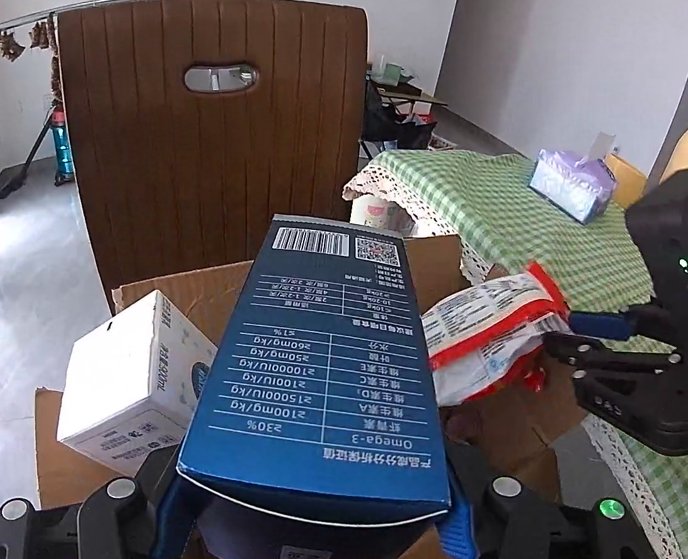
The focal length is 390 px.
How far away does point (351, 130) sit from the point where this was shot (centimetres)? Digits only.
51.7
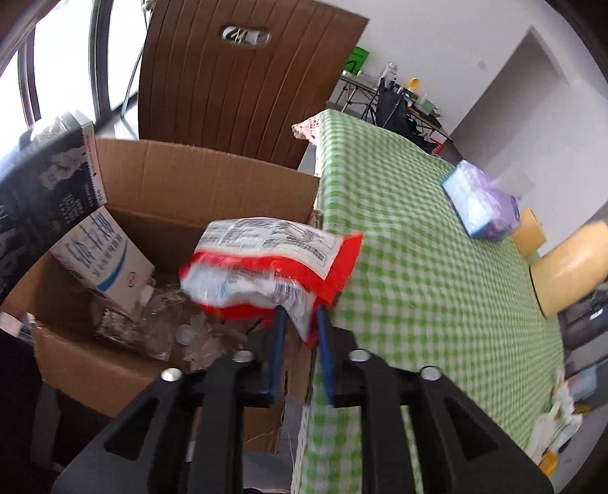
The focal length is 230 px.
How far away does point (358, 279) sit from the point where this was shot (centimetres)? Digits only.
15.9
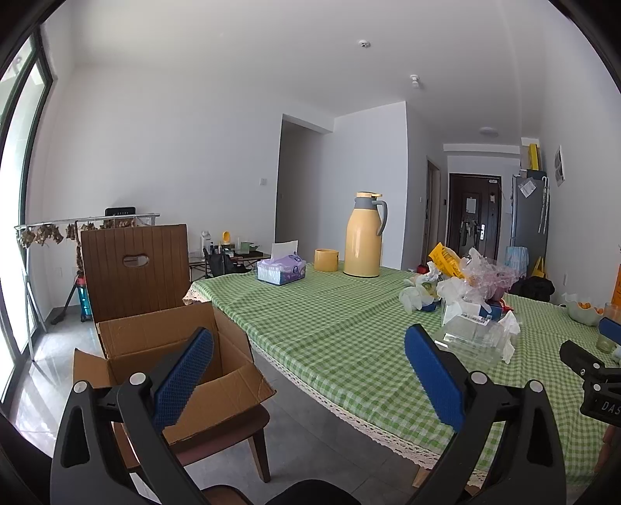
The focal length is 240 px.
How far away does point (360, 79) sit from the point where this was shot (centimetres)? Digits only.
228.4
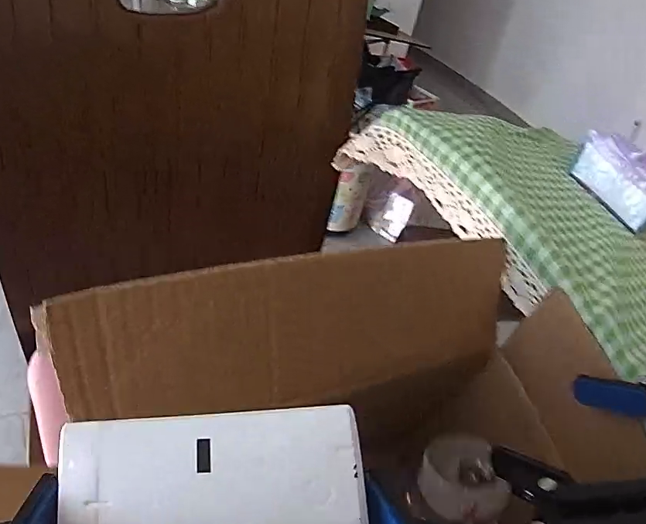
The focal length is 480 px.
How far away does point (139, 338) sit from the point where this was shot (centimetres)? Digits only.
21.3
